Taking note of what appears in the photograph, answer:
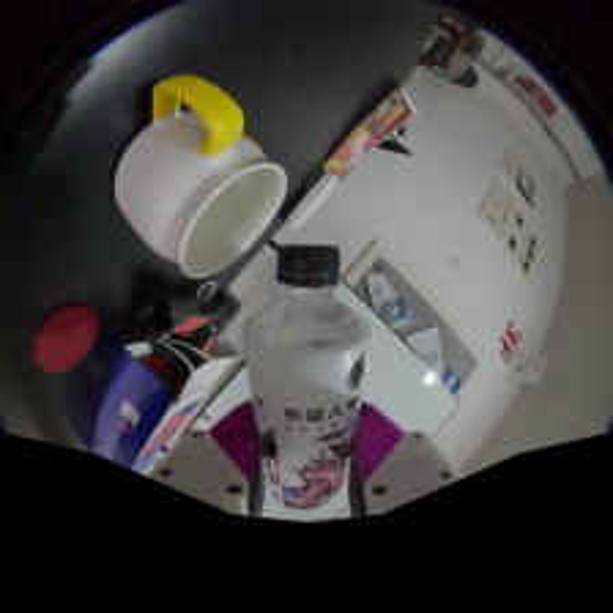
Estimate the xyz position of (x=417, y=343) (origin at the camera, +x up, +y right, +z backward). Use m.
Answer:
(-0.207, 0.607, -1.209)

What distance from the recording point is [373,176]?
1.225 meters

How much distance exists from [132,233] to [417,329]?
1308 mm

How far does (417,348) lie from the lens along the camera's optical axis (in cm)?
120.9

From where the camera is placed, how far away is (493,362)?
1.238 m

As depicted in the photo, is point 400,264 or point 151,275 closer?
point 151,275

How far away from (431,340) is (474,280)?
1.659ft

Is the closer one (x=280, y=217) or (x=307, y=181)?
(x=307, y=181)

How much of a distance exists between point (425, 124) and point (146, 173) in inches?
78.24

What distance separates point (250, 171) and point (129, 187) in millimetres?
72

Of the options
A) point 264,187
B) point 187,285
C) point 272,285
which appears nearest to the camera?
point 264,187

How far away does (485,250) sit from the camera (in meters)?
1.224

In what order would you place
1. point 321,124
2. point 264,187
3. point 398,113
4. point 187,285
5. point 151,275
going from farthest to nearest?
point 398,113 → point 187,285 → point 321,124 → point 151,275 → point 264,187

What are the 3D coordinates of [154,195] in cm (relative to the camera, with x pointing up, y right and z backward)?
(5.3, -7.3, -8.8)

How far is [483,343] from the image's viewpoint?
1236mm

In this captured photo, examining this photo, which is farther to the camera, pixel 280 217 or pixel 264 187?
pixel 280 217

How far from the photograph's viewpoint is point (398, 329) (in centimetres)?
120.6

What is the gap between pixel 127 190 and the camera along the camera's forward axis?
0.093m

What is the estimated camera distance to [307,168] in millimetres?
344

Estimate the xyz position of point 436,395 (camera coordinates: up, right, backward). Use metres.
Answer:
(-0.385, 0.556, -0.866)

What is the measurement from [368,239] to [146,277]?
1.177 meters

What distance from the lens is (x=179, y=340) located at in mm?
349

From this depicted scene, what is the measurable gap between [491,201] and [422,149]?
2.069 feet
